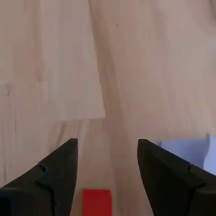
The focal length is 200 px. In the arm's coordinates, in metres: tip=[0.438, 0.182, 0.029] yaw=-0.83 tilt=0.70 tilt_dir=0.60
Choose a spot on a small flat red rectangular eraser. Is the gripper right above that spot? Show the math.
Small flat red rectangular eraser: pixel (97, 205)
Going straight down, the gripper lands at: (99, 156)
Gap right in the image ≈ -0.002 m
Gap up in the image ≈ -0.032 m
Image right, in the arm's axes = (cos(yaw), sin(yaw)) = (cos(-0.83), sin(-0.83)) = (0.675, -0.738)
Image up, in the arm's axes = (-sin(yaw), cos(yaw)) = (0.738, 0.675)
Move = gap right × image right + gap up × image up = -0.002 × (0.675, -0.738) + (-0.032) × (0.738, 0.675) = (-0.025, -0.020) m
New position = tip + move = (0.438, 0.182) + (-0.025, -0.020) = (0.413, 0.162) m
Length of the move = √((-0.025)² + (-0.020)²) = 0.032 m
Lined up (within 0.02 m)? 0.032 ≥ 0.02, so no
